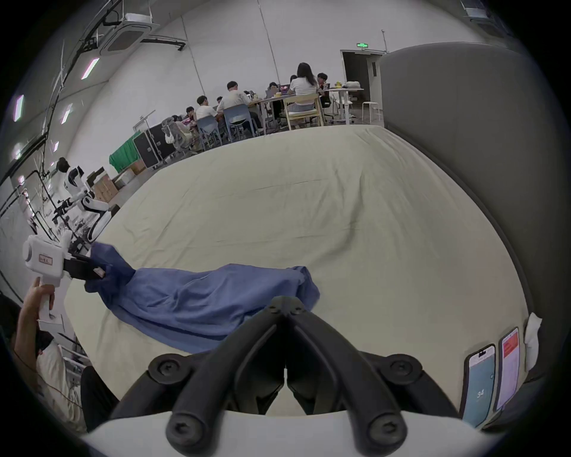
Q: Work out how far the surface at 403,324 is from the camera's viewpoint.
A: Around 18.3 cm
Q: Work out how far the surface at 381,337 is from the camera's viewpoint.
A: Around 18.2 cm
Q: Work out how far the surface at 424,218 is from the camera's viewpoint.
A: Around 30.3 cm
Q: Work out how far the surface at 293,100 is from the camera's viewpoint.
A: Around 202.3 cm
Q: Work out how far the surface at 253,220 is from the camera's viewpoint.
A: Around 41.6 cm
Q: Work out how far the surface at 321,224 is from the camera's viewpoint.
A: Around 35.9 cm
